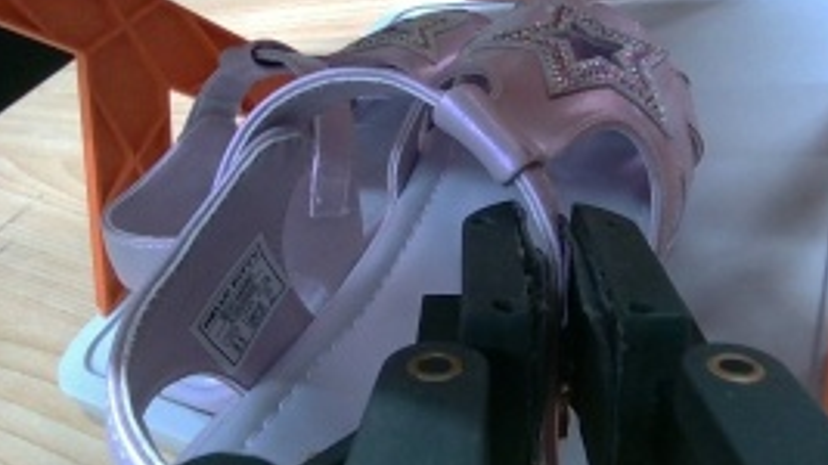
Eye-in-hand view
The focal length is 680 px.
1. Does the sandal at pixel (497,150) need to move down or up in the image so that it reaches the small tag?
Down
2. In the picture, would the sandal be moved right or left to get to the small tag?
Left
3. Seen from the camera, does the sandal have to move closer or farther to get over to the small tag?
Farther
